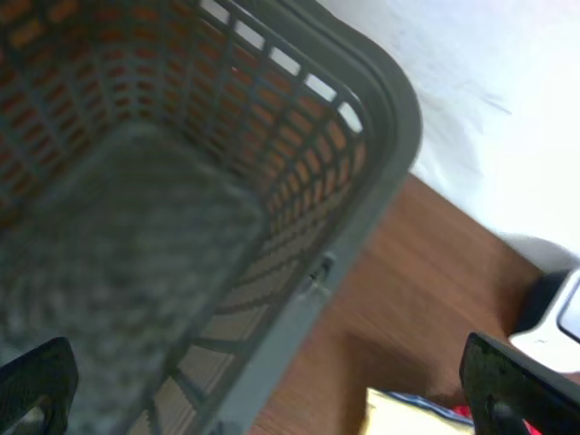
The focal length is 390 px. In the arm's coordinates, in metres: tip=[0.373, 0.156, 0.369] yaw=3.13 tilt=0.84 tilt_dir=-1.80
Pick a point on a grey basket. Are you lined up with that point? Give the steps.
Grey basket: pixel (151, 150)
Where the gripper would land if lowered straight down: (192, 363)
Gap right in the image ≈ -0.069 m
Gap up in the image ≈ 0.247 m
Image right, in the arm's axes = (cos(yaw), sin(yaw)) = (cos(3.13), sin(3.13)) = (-1.000, 0.012)
Image up, in the arm's axes = (-sin(yaw), cos(yaw)) = (-0.012, -1.000)
Move = gap right × image right + gap up × image up = -0.069 × (-1.000, 0.012) + 0.247 × (-0.012, -1.000) = (0.066, -0.248) m
New position = tip + move = (0.373, 0.156) + (0.066, -0.248) = (0.439, -0.092) m
Distance to move = √(0.066² + (-0.248)²) = 0.257 m
Lined up (within 0.02 m)? 0.257 ≥ 0.02, so no
